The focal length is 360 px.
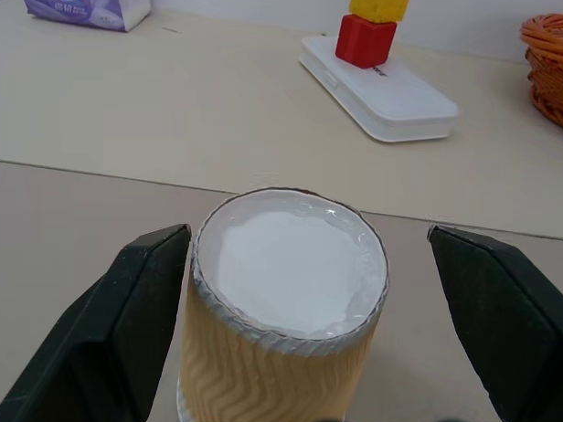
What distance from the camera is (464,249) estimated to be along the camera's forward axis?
86 millimetres

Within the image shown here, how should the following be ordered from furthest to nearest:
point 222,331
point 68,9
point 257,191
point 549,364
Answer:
point 68,9 → point 257,191 → point 222,331 → point 549,364

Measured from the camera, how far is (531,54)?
0.43 metres

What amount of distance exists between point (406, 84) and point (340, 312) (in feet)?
1.13

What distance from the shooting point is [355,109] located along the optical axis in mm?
350

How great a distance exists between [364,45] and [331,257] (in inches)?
13.50

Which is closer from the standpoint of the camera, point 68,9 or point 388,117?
point 388,117

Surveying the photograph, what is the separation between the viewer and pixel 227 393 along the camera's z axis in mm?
92

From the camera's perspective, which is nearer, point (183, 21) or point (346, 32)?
point (346, 32)

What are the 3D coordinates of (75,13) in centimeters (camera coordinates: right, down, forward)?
(-26.8, -25.8, 46.9)

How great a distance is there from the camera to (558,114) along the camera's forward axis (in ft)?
1.33

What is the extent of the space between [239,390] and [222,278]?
2.8cm

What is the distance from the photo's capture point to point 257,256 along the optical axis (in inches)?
3.91

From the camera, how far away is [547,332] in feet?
0.20

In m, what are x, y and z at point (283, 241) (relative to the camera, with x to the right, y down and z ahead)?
(0.001, 0.009, 0.105)

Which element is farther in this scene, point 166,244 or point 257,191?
point 257,191

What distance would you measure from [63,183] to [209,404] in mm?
201

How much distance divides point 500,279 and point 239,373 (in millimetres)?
62

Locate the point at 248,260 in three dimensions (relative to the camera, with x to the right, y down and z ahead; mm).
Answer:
(-9, 13, 98)

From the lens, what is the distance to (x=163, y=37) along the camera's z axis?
0.48 metres

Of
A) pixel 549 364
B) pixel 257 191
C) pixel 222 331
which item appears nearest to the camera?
pixel 549 364

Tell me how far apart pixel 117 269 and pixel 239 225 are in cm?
4.3

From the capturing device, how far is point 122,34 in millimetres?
477
